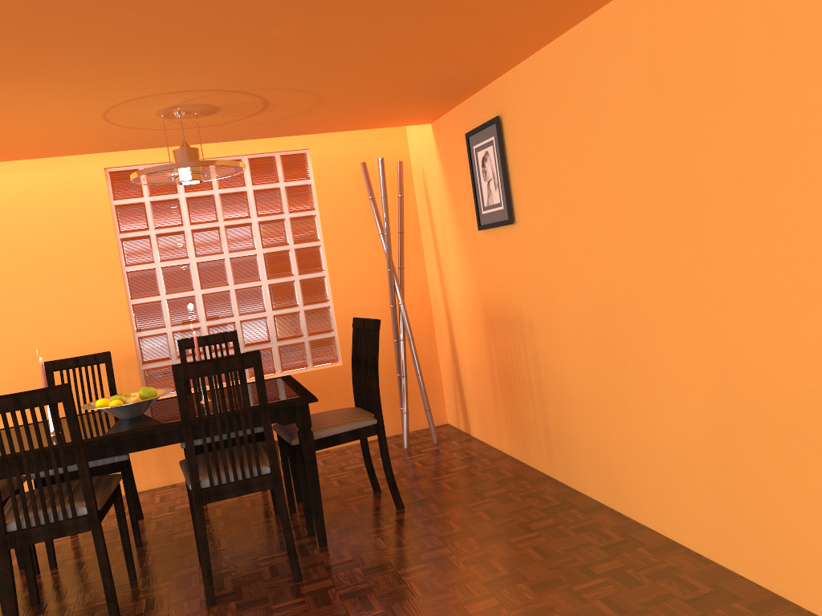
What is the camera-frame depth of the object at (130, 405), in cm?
275.8
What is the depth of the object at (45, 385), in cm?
259.5
